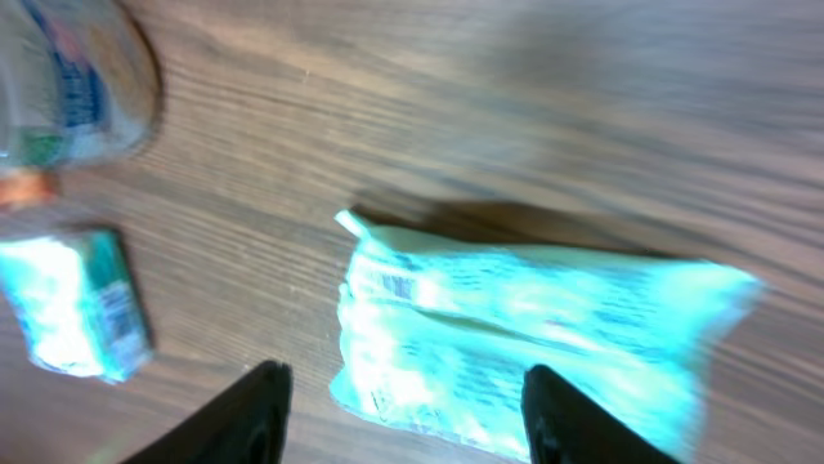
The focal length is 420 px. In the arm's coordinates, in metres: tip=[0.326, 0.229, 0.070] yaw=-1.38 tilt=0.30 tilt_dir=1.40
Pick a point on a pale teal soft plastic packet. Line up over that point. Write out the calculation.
Pale teal soft plastic packet: at (461, 311)
Where the gripper would land: (450, 289)
Gap right in the picture ≈ 0.004 m
Gap up in the picture ≈ -0.008 m
Picture right, in the arm's axes = (cos(yaw), sin(yaw)) = (cos(-1.38), sin(-1.38)) = (0.190, -0.982)
Picture up, in the arm's axes = (-sin(yaw), cos(yaw)) = (0.982, 0.190)
Move = gap right × picture right + gap up × picture up = 0.004 × (0.190, -0.982) + (-0.008) × (0.982, 0.190) = (-0.007, -0.005) m
Goal = tip + move = (0.326, 0.229) + (-0.007, -0.005) = (0.319, 0.224) m
Distance to move = √((-0.007)² + (-0.005)²) = 0.009 m
Lined up before moving (within 0.02 m)? 0.009 < 0.02, so yes
